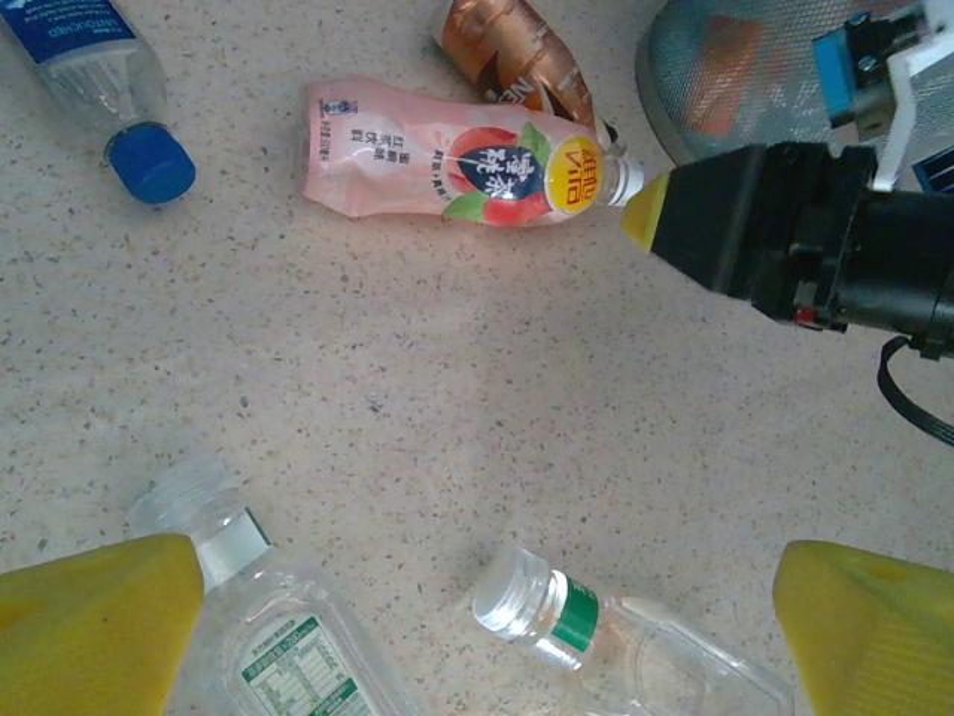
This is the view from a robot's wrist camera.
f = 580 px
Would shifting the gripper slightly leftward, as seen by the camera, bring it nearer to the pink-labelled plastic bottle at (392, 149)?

Yes.

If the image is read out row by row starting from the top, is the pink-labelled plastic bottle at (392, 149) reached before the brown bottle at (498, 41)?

No.

